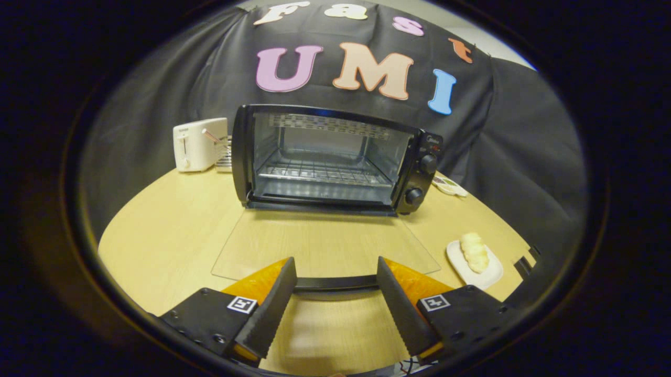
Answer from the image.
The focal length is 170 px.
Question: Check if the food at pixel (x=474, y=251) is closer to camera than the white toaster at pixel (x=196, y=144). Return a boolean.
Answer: True

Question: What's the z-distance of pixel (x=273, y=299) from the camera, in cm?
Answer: Somewhere near 8.0 cm.

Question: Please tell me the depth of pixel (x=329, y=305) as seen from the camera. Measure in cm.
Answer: 14.9 cm.

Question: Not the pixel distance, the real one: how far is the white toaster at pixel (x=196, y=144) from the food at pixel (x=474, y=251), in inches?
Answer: Roughly 27.7 in.

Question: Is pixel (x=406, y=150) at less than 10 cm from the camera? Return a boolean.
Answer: False

